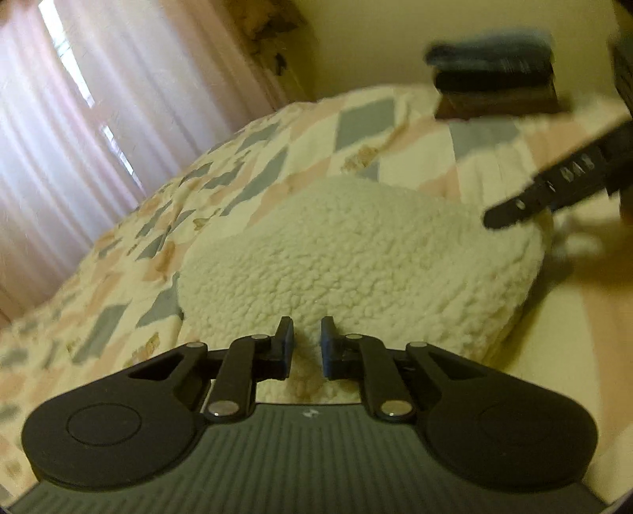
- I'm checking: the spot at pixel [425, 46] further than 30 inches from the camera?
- Yep.
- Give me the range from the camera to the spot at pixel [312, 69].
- 75.3 inches.
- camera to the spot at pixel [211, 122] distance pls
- 66.2 inches.
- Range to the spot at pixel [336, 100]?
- 27.0 inches.
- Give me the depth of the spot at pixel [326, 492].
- 1.5 inches.
